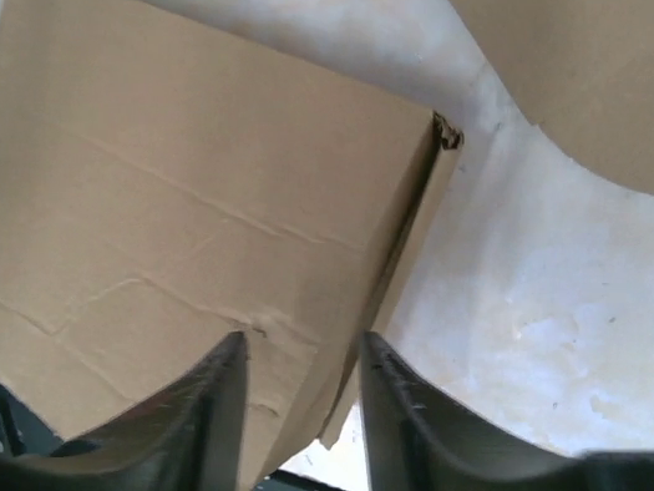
**Question:** How far away does the spot at (212,298) sit from the point where this was shot (m)?
**Answer:** 0.183

**Question:** How far away does the spot at (264,337) sit from the point where this was shot (m)?
**Answer:** 0.175

**Question:** How far away does the spot at (388,123) sit from the point where this was shot (m)?
**Answer:** 0.166

**Question:** How far away does the spot at (396,137) sit from the point where this was shot (m)?
**Answer:** 0.165

**Question:** How far away does the spot at (31,34) sit from the point where this was shot (m)?
**Answer:** 0.221

**Question:** How far away does the spot at (556,290) sit from the point where this was shot (m)?
**Answer:** 0.187

